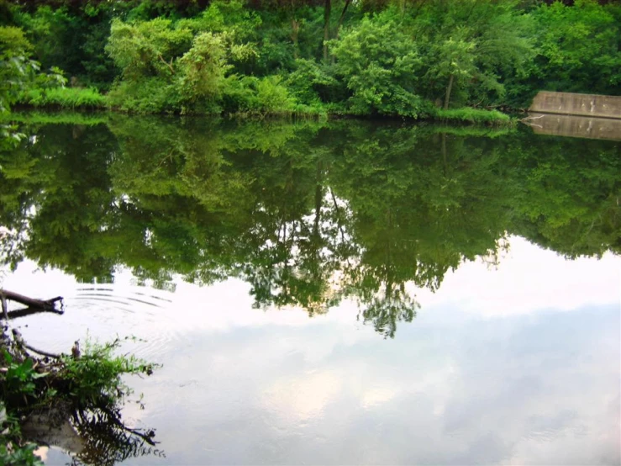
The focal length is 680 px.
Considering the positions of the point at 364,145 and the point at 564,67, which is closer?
the point at 364,145

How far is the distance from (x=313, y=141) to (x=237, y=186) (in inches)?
344

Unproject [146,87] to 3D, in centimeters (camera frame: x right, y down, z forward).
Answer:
(-703, -622, 2908)

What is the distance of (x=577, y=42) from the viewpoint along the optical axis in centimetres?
4050

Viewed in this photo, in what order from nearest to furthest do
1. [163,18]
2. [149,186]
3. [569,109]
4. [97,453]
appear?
[97,453], [149,186], [163,18], [569,109]

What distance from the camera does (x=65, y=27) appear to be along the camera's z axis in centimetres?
3666

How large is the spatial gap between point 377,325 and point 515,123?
30.4 meters

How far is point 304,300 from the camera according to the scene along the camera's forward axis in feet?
23.8

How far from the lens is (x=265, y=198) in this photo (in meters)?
12.3

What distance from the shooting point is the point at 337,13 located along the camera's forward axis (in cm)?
3816

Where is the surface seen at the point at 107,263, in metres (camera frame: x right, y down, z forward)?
(-2.43, 0.37, 8.10)

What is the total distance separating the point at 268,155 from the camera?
17.6 meters

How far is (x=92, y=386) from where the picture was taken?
173 inches

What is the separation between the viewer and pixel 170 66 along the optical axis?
28656 millimetres

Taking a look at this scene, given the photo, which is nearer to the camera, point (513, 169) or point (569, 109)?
point (513, 169)

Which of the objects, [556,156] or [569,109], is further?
[569,109]

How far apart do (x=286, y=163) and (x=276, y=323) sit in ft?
33.4

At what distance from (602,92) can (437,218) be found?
3540 centimetres

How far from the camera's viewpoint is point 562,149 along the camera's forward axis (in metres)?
22.9

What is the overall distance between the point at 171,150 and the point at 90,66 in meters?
21.0

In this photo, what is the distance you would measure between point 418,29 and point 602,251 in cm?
2557

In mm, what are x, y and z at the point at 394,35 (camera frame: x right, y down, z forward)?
(3986, -9347, 32156)

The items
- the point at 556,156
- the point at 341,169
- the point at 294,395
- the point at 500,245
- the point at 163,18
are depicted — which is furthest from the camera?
the point at 163,18
